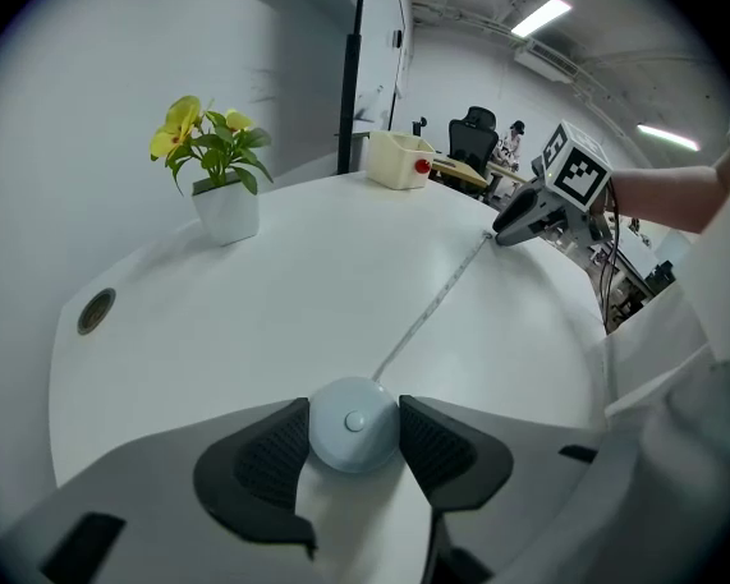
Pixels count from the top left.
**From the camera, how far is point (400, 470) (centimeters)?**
The depth is 8.1 centimeters.

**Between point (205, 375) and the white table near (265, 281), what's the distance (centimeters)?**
Roughly 9.2 centimeters in a straight line.

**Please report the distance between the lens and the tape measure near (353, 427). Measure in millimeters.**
Somewhere near 81 millimeters.

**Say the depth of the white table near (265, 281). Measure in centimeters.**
It's 16.2 centimeters away.

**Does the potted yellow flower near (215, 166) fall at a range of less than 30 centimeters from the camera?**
yes

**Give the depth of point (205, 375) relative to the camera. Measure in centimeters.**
Depth: 9.8 centimeters.

